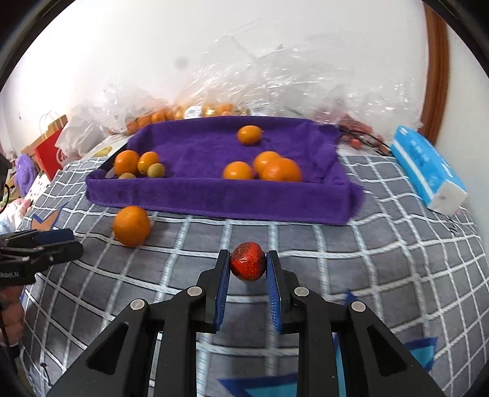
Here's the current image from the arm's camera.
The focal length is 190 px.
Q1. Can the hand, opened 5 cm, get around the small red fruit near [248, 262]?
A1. Yes.

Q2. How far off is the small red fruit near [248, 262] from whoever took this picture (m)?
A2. Approximately 0.104 m.

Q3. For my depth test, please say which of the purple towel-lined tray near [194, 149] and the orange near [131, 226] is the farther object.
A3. The purple towel-lined tray.

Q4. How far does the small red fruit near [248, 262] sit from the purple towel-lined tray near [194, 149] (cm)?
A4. Approximately 24.1 cm.

